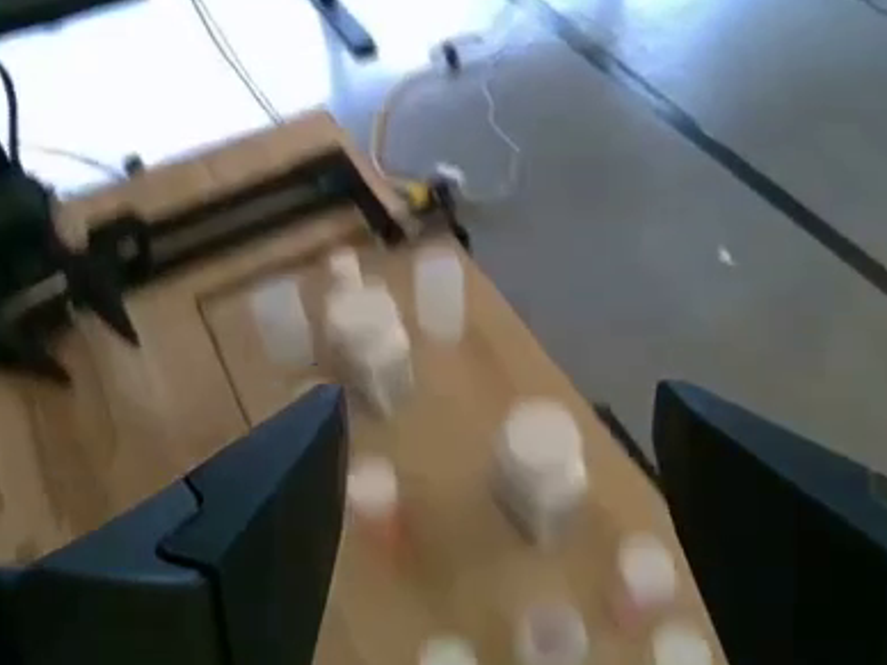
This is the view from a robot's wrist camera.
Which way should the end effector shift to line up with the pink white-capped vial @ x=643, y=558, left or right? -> right
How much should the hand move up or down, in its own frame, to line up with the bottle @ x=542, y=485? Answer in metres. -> 0.170 metres down
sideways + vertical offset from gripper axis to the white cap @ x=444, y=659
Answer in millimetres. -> 9 millimetres left; 218 millimetres down
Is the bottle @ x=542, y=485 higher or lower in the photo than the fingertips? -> lower
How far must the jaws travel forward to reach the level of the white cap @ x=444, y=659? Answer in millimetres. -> approx. 155 millimetres
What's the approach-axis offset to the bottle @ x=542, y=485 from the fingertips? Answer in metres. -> approx. 0.217 metres
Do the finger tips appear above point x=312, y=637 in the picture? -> yes
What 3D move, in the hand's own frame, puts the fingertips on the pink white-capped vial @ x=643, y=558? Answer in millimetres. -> 87 millimetres right; 195 millimetres down; 193 millimetres forward
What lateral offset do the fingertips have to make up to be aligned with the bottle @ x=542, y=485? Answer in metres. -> 0.040 metres right
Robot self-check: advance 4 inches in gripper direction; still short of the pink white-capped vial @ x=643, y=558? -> yes
